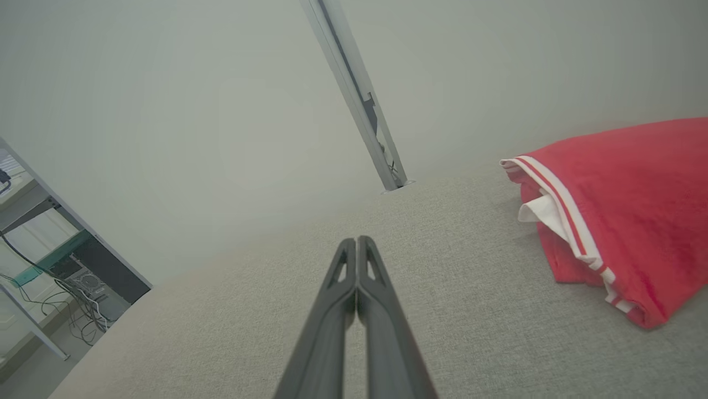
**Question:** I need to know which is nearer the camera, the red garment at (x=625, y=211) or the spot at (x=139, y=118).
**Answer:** The red garment at (x=625, y=211)

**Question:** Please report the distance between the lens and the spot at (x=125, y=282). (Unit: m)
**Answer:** 1.586m

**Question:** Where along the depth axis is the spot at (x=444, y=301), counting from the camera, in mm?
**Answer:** 249mm

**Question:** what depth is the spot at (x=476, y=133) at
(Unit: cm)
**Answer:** 71.4cm

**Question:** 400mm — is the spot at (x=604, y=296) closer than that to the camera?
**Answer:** Yes

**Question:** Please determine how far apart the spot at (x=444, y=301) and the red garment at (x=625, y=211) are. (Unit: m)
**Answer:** 0.155m

